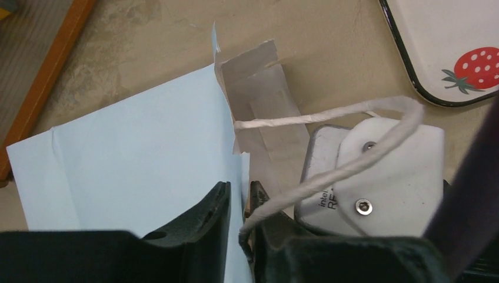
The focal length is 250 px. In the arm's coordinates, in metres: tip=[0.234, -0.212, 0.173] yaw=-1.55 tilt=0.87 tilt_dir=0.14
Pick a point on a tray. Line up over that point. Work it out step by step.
Tray: at (446, 35)
Where the gripper would land: (264, 165)
Gap right in the image ≈ 0.199 m
Gap up in the image ≈ 0.146 m
Image right, in the arm's axes = (cos(yaw), sin(yaw)) = (cos(-1.55), sin(-1.55)) = (0.021, -1.000)
Image up, in the arm's axes = (-sin(yaw), cos(yaw)) = (1.000, 0.021)
Move = gap right × image right + gap up × image up = 0.199 × (0.021, -1.000) + 0.146 × (1.000, 0.021) = (0.150, -0.196) m
Goal = tip + move = (0.234, -0.212) + (0.150, -0.196) = (0.384, -0.408) m
Length of the move = √(0.150² + (-0.196)²) = 0.247 m
Lined up before the move (within 0.02 m)? 0.247 ≥ 0.02, so no
